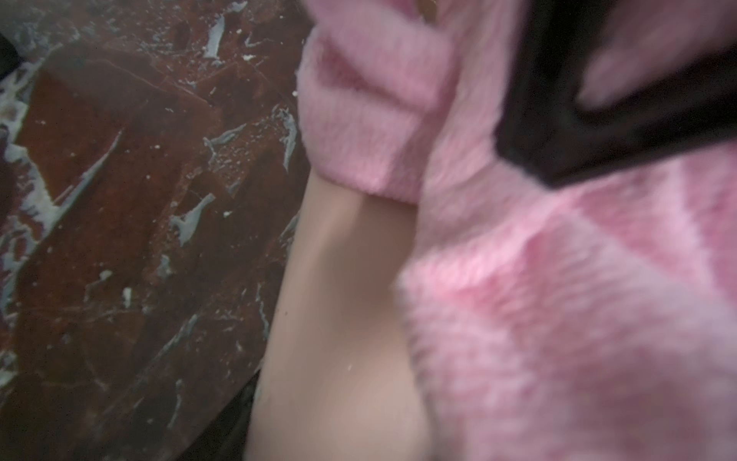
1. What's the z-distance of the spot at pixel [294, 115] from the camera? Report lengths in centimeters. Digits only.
14.4
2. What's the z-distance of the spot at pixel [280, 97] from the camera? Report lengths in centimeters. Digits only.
14.8
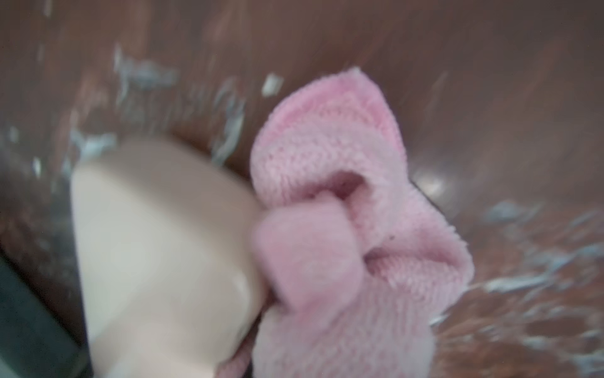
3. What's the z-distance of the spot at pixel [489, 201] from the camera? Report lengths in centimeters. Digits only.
7.1
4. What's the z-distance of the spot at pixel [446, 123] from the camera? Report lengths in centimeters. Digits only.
6.4
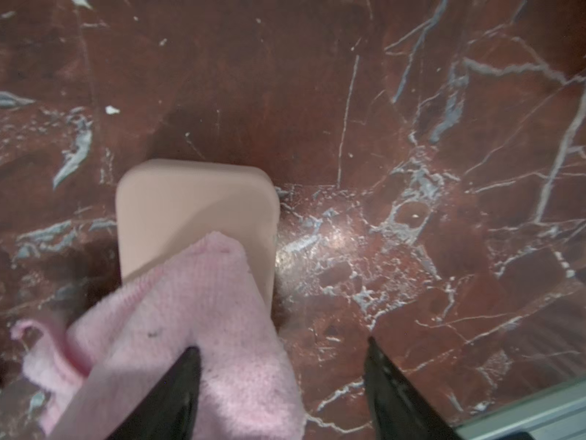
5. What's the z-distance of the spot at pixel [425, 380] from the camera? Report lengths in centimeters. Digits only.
20.0
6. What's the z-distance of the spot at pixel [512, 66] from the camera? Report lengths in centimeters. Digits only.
13.4
